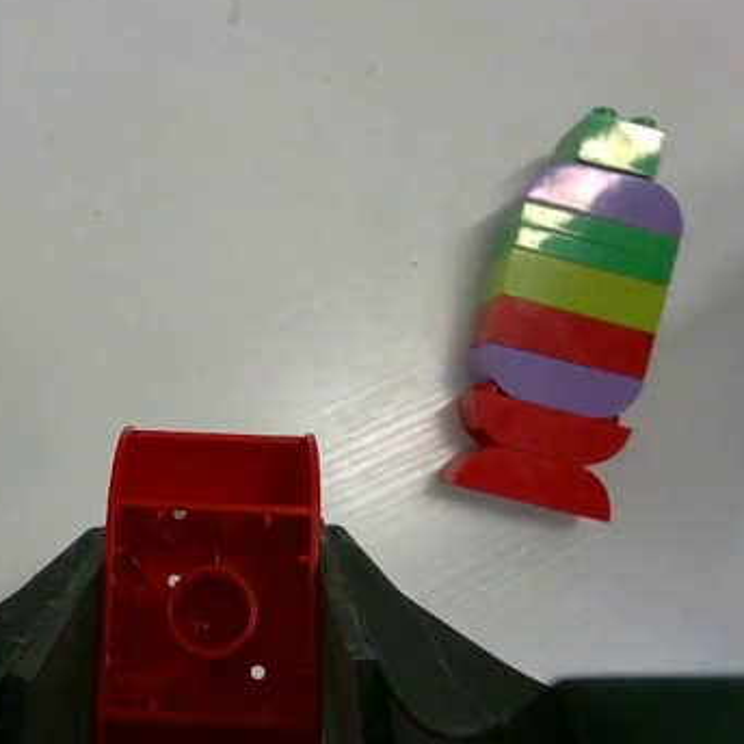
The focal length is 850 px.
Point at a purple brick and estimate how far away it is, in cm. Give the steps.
Location: (582, 187)
Endpoints: (540, 177), (680, 212)
Apparent span = sqrt((680 - 540)^2 + (212 - 177)^2) = 144 px
True span: about 5.6 cm
Distance from the camera = focal length * true span / apparent span = 850 * 5.6 / 144 = 33.1 cm
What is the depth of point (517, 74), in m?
0.381
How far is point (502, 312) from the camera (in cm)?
33.1
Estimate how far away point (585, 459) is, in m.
0.331
